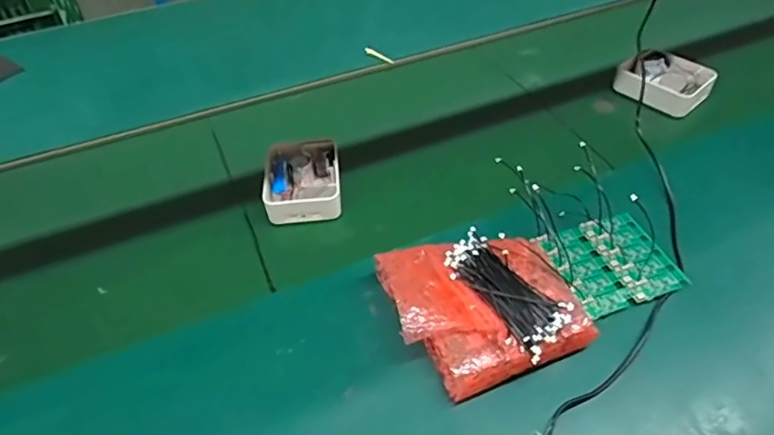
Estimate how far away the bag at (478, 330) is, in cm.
58.7
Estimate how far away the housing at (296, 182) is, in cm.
75.5
